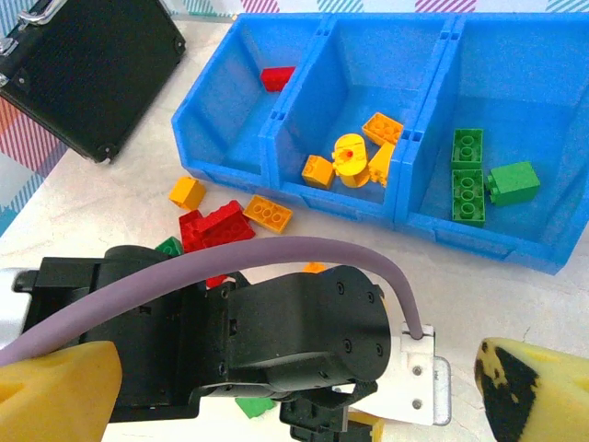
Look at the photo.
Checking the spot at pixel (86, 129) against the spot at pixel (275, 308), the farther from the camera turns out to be the spot at pixel (86, 129).
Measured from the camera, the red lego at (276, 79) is 56.6 centimeters away.
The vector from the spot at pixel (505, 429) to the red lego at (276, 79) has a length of 55.9 centimeters.
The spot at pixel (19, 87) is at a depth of 49.0 centimeters.
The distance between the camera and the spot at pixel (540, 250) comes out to 31.9 centimeters.
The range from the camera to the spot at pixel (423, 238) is 38.7 centimeters.
